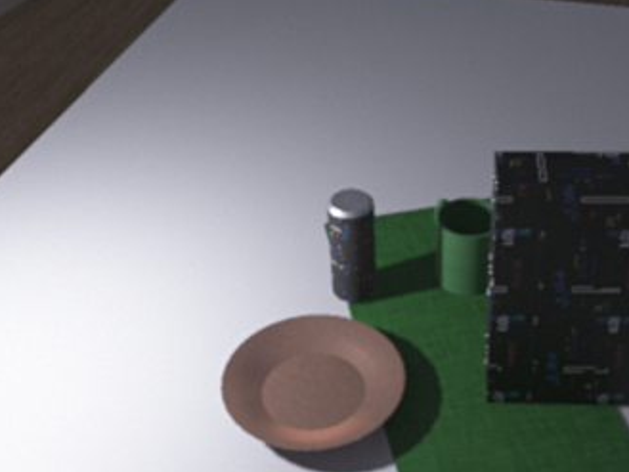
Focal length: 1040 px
(1) How far back from the lens is the can located at <352, 245>?
(A) 94.4 in
(B) 22.3 in
(C) 45.9 in
Solution: (C) 45.9 in
(2) What's the depth of the mug located at <463, 253> in this frame?
(A) 46.6 in
(B) 21.3 in
(C) 9.7 in
Solution: (A) 46.6 in
(3) What distance separates the spot at <331, 226> from the camera?
(A) 83.2 in
(B) 45.8 in
Solution: (B) 45.8 in
